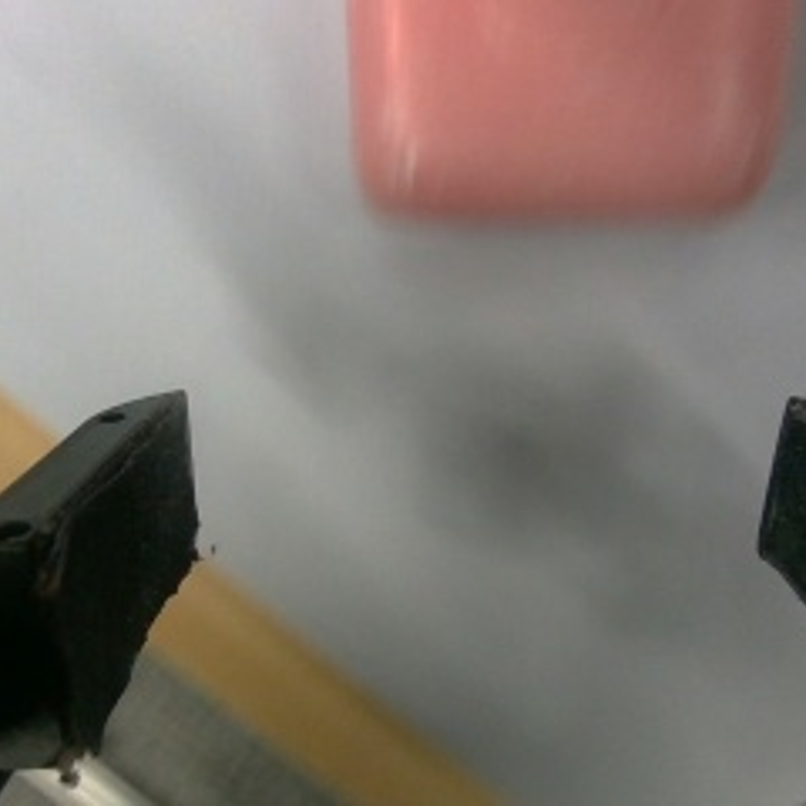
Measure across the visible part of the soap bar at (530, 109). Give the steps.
True size ≈ 5.3 cm
Edge pixels: (354, 109), (780, 109)
Apparent size = 780 - 354 = 426 px
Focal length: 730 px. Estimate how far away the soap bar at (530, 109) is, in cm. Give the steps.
Distance from the camera = focal length * true size / apparent size = 730 * 5.3 / 426 = 9.1 cm
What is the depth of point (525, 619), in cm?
15.0
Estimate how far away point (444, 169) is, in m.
0.093
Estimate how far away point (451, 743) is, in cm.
16.3
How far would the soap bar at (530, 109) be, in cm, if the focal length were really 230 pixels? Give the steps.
Distance from the camera = focal length * true size / apparent size = 230 * 5.3 / 426 = 2.9 cm
